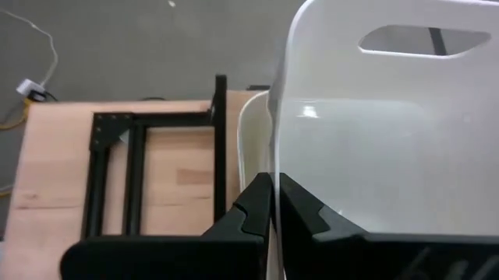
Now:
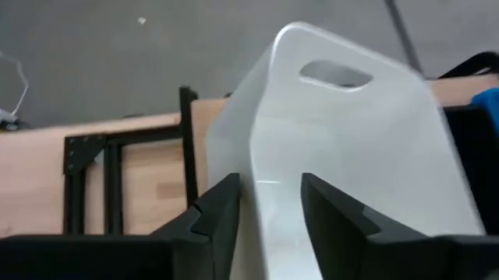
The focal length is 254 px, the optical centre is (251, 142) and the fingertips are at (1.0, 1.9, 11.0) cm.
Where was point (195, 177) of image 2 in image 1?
[225, 167]
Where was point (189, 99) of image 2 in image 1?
[225, 88]
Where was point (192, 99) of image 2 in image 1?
[227, 88]
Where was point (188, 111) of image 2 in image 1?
[223, 101]
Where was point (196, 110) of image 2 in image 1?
[230, 101]
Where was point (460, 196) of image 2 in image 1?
out of view
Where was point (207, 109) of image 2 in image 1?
[240, 100]
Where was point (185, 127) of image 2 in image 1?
[219, 116]
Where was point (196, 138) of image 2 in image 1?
[229, 129]
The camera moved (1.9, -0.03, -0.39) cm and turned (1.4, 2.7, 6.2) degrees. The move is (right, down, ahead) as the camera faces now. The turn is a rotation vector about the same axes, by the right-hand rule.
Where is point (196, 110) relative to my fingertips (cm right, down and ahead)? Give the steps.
Match in image 1: (230, 101)
Lens distortion: small
Corrected for the turn = (230, 101) rotated by (-1.4, -2.7, -6.2) degrees = (214, 110)
Parallax in x = 214 − 196 = 18 px
Pixels from centre = 214 − 251 = -37 px
Depth = (focal length × move right − pixels from centre × move ahead) ÷ parallax = (254 × 1.9 − (-37) × (-0.39)) ÷ 18 = (482.6 − 14.43) ÷ 18 = 468.17 ÷ 18 = 26.0 cm
Right of the camera = (x − centre x) × depth ÷ focal length = (196 − 251) × 26.0 ÷ 254 = -5.6 cm
Down from the camera = (y − centre y) × depth ÷ focal length = (110 − 142) × 26.0 ÷ 254 = -3.3 cm
Offset = (right, down, depth) − fingertips = (-5.6, -3.3, 26.0) − (1.0, 1.9, 11.0) = (-6.6, -5.2, 15.0) cm
Would the fingertips close on that exact spot? no
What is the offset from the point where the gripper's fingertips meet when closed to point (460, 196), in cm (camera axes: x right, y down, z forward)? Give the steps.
Match in image 1: out of view, so can't triangulate
Depth by eye ≈ 17.0 cm
Right of the camera ≈ 14.3 cm
Down from the camera ≈ 3.7 cm
Offset = (right, down, depth) − fingertips = (14.3, 3.7, 17.0) − (1.0, 1.9, 11.0) = (13.3, 1.8, 6.0) cm
Would the fingertips close on that exact spot? no
